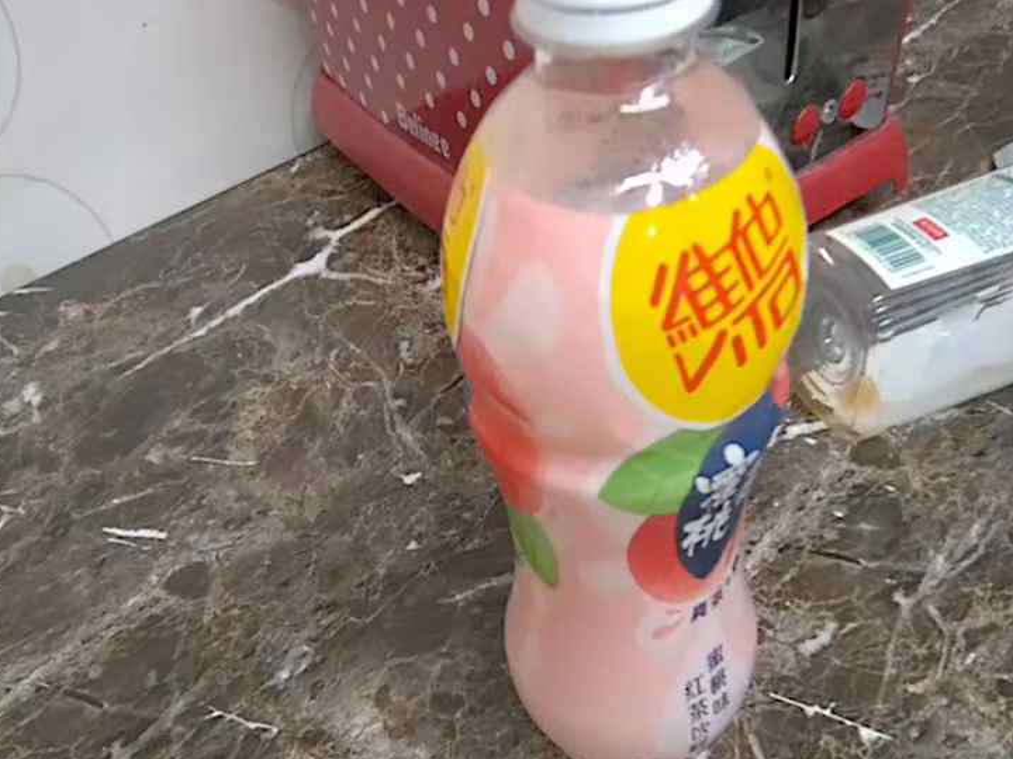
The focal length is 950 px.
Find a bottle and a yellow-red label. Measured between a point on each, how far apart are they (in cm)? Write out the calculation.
Bottle: at (629, 204), depth ≈ 14.8 cm
Yellow-red label: at (704, 286), depth ≈ 15.2 cm
Offset in the image plane ≈ 1.7 cm
Depth offset = 15.2 − 14.8 = 0.4 cm
Straight-line distance = √(offset in the image plane² + depth offset²) = √(1.7² + 0.4²) = 1.7 cm
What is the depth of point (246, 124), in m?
0.545
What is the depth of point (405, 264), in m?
0.448
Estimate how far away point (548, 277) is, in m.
0.154
